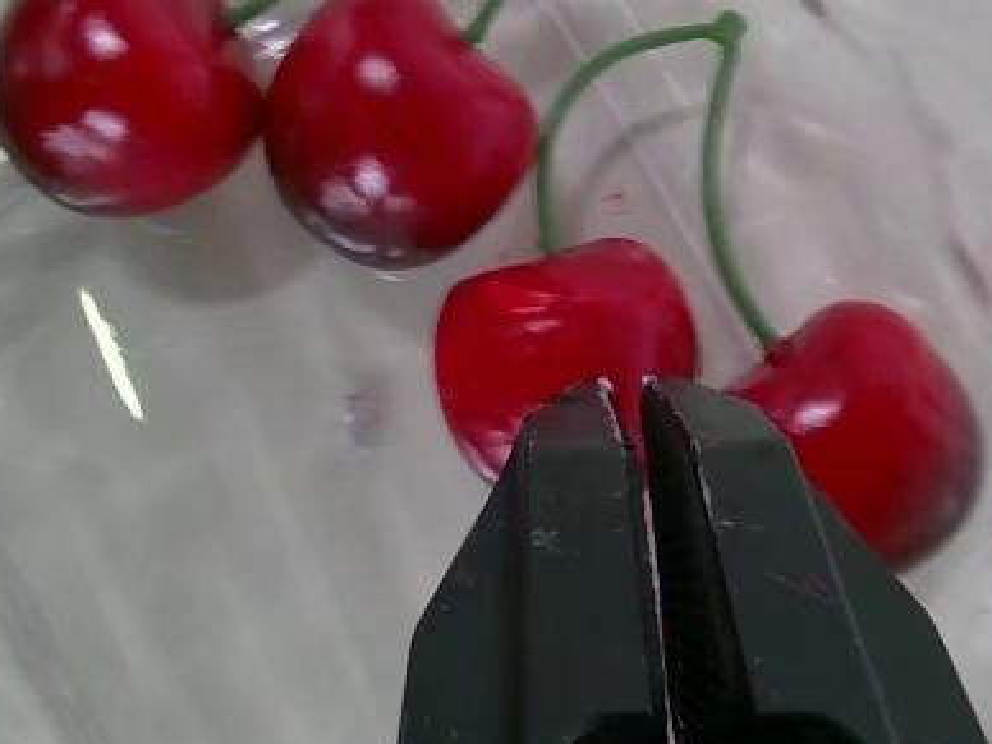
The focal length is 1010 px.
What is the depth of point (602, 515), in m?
0.071
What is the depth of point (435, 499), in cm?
13.1
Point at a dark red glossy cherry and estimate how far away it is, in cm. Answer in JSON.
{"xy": [121, 85], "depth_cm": 11.1}
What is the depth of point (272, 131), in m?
0.119
